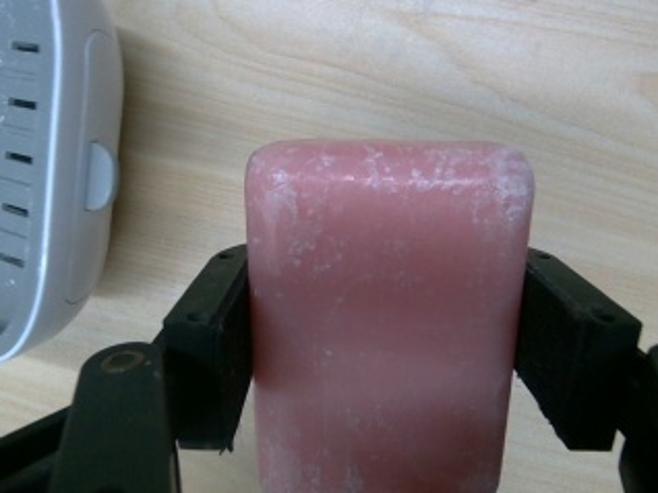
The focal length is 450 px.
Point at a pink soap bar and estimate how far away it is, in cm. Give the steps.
Position in the image: (387, 222)
Opposite edges: (253, 319), (516, 319)
Span in the image = 516 - 253 = 263 px
Physical span ≈ 4.5 cm
Distance = focal length × physical span / span in the image = 450 × 4.5 / 263 = 7.7 cm
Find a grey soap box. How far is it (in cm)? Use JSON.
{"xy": [13, 61], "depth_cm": 13.7}
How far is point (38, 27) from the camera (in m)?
0.130
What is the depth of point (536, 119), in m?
0.160
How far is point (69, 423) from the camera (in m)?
0.055
